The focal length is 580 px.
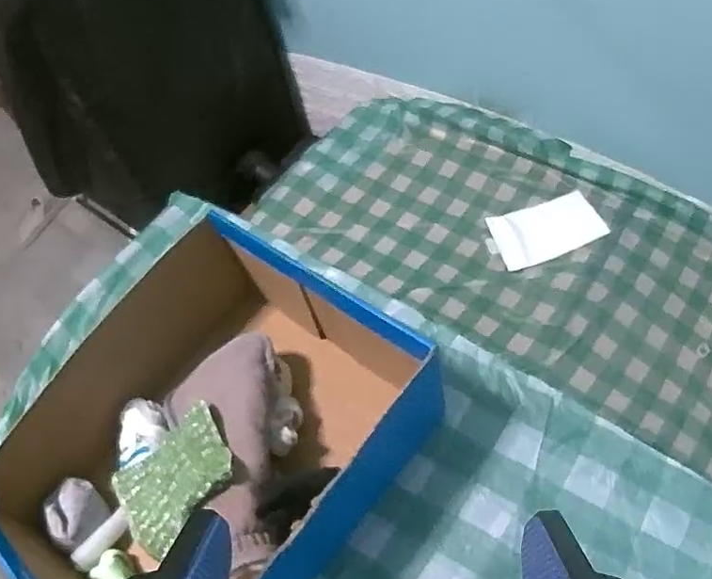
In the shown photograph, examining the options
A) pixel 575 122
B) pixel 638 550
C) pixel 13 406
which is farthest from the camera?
pixel 575 122

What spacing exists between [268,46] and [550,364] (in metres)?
0.914

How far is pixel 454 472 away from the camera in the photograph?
0.414 m

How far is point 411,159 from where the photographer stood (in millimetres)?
1086

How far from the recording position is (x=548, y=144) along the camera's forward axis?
0.965 meters

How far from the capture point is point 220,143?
125.0 centimetres

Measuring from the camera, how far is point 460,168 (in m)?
1.052

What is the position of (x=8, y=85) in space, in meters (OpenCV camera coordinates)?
(-0.636, -0.401, 0.892)

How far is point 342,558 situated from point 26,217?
186.4 centimetres

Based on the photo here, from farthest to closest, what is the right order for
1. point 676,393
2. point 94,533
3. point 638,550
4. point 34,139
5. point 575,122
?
point 34,139
point 575,122
point 676,393
point 94,533
point 638,550

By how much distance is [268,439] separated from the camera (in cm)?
39.6

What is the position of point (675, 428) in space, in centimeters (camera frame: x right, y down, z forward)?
(44.9, 18.2, 70.8)

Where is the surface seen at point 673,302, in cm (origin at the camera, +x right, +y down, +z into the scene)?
(49.7, 0.7, 81.7)

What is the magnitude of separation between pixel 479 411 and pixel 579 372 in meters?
0.404

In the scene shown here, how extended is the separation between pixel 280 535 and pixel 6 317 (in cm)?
161.0

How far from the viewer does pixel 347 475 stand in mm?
323

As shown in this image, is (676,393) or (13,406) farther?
(676,393)

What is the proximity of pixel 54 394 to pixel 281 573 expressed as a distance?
8.89 inches

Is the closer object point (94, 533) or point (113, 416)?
point (94, 533)

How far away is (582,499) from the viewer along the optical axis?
1.257ft

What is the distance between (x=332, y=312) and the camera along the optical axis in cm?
42.7

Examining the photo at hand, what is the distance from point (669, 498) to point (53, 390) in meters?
0.476

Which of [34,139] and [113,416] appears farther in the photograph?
[34,139]
